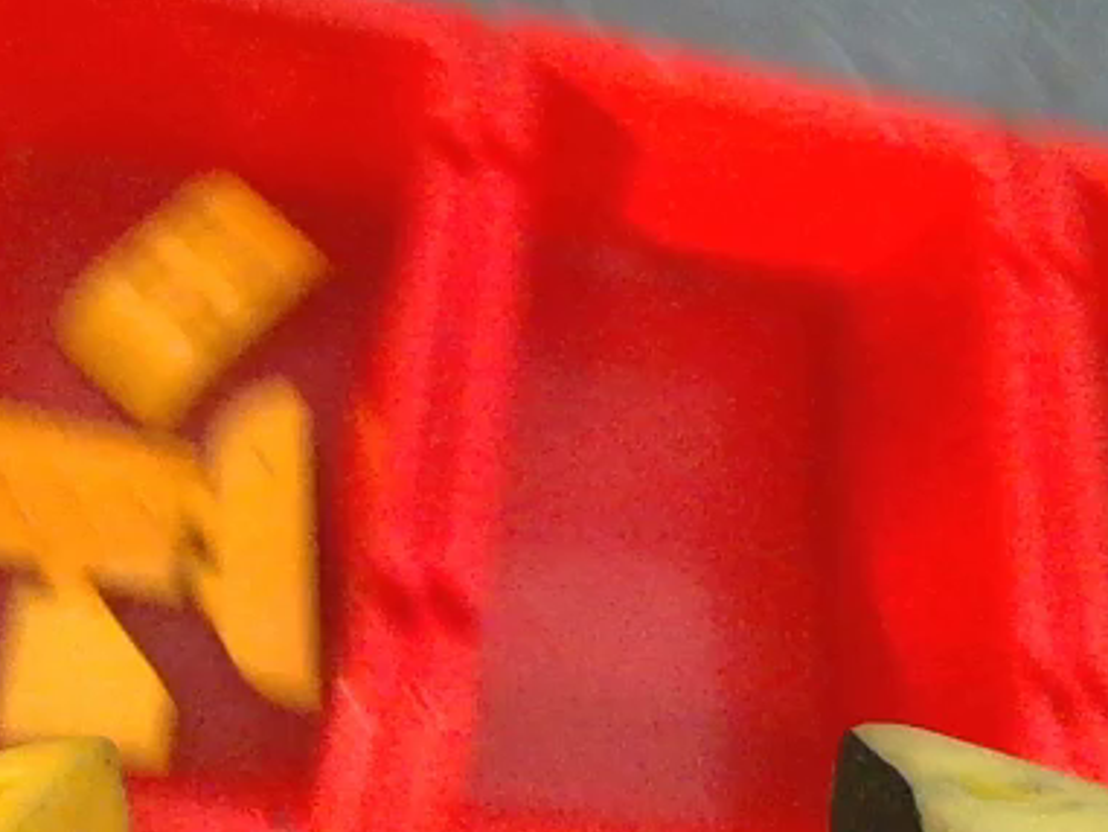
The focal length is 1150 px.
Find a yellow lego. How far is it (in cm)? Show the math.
Pixel: (210, 274)
Endpoints: (96, 380), (269, 207)
Size in pixels = sqrt((269 - 96)**2 + (380 - 207)**2) = 245 px
True size ~ 5.7 cm
Distance from the camera = focal length * true size / size in pixels = 1150 * 5.7 / 245 = 26.8 cm
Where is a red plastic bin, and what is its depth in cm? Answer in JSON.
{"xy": [766, 408], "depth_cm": 30.1}
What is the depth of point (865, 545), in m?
0.269
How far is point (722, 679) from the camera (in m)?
0.274
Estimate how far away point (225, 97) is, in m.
0.256
